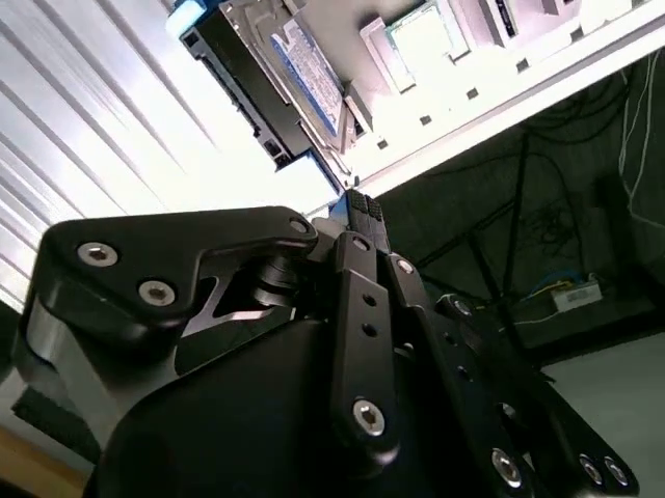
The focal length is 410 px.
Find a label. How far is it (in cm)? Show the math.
Location: (306, 66)
Edge pixels: (282, 25), (339, 116)
Size in the image = √((339 − 282)² + (116 − 25)²) = 107 px
True size ≈ 5.8 cm
Distance from the camera = focal length × true size ÷ size in the image = 410 × 5.8 ÷ 107 = 22.2 cm
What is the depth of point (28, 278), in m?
0.447
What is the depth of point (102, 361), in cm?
6.8
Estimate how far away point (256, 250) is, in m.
0.101
